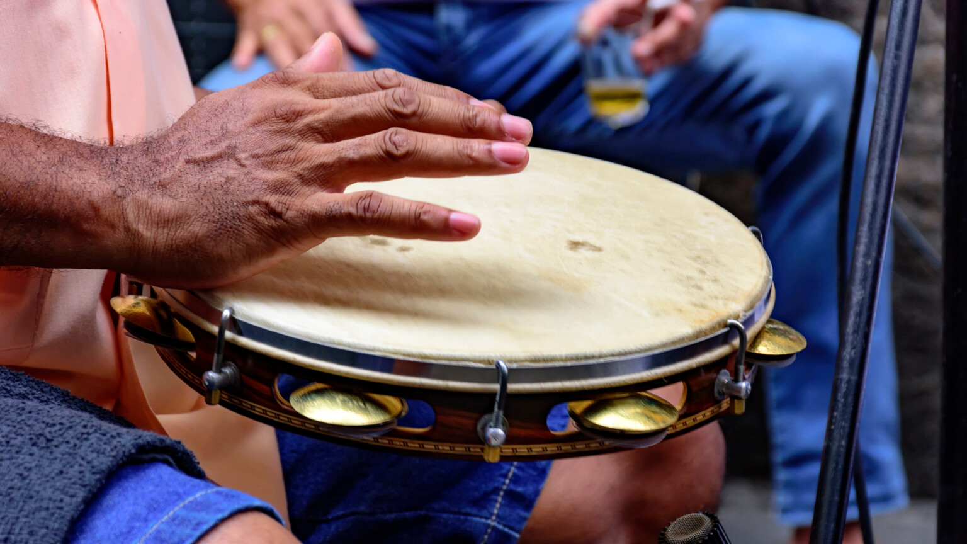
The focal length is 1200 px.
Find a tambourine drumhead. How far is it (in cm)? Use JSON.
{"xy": [524, 272], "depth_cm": 52.4}
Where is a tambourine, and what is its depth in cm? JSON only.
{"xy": [493, 323], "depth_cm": 47.8}
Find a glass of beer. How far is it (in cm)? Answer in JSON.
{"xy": [614, 79], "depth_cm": 104.6}
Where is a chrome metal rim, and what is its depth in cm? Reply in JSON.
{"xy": [460, 371], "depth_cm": 45.2}
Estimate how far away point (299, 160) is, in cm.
49.3
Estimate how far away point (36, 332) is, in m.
0.54
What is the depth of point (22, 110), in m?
0.55
